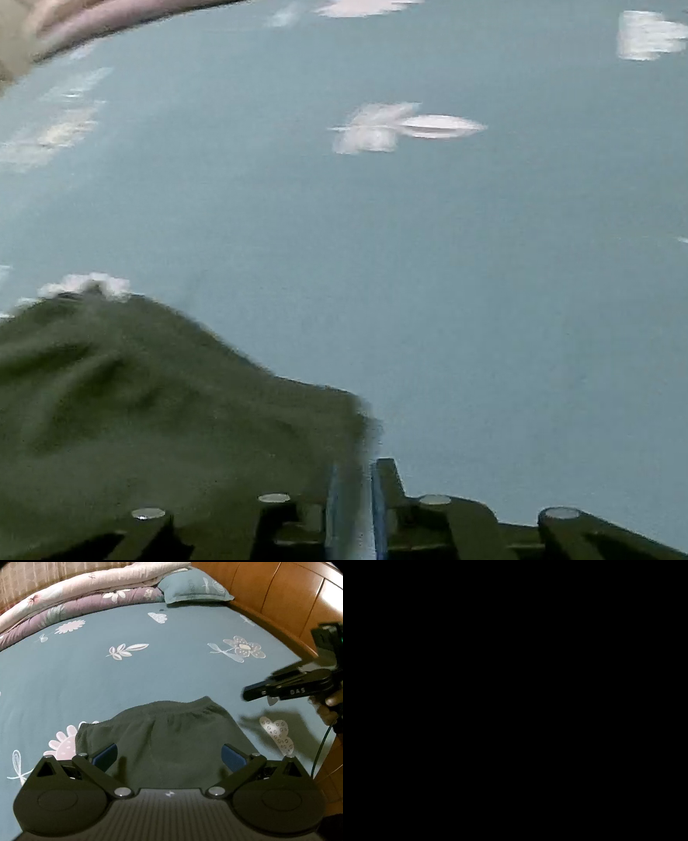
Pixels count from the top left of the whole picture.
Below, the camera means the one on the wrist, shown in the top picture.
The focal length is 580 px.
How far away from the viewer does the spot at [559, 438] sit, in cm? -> 23
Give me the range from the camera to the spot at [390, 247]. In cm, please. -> 35
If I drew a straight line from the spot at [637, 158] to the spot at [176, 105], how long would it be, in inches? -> 20
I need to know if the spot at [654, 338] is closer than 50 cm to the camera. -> Yes
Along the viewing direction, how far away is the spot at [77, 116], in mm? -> 778
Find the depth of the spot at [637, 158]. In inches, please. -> 14
